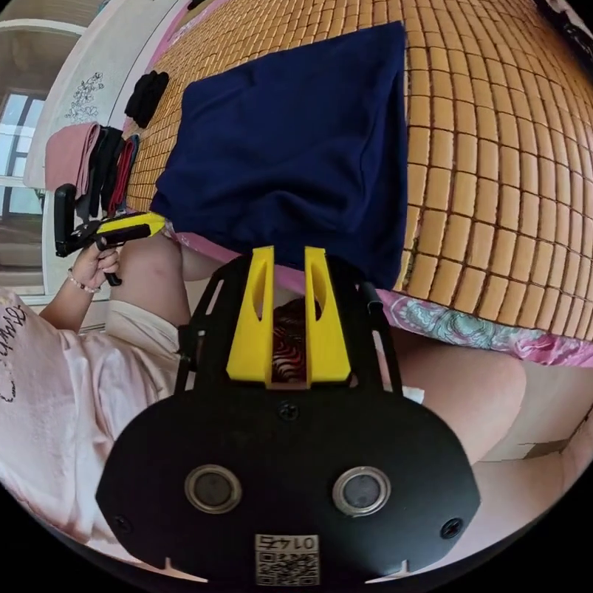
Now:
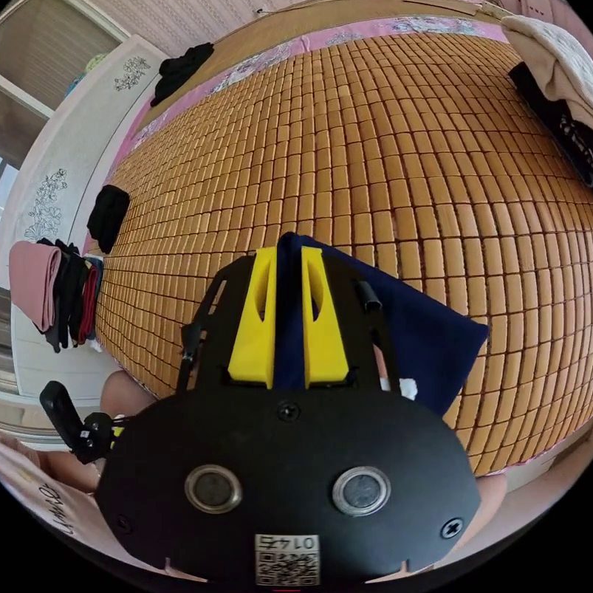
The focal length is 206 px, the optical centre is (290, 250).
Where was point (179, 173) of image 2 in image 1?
[220, 41]
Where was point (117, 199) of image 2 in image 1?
[156, 78]
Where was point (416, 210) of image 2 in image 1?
[431, 39]
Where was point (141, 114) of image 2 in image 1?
[178, 16]
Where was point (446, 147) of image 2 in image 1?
[464, 12]
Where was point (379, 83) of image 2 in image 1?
out of view
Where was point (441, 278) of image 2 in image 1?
[454, 84]
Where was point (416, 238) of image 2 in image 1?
[430, 55]
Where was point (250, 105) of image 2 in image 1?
out of view
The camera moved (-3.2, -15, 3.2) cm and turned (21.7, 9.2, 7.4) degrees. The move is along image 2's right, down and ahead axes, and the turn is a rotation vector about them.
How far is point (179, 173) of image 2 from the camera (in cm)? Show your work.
Match in image 1: (220, 41)
Lens distortion: too large to triangulate
Depth ≈ 42.7 cm
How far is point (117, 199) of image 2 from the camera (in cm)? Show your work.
Match in image 1: (156, 78)
Lens distortion: too large to triangulate
Depth ≈ 50.8 cm
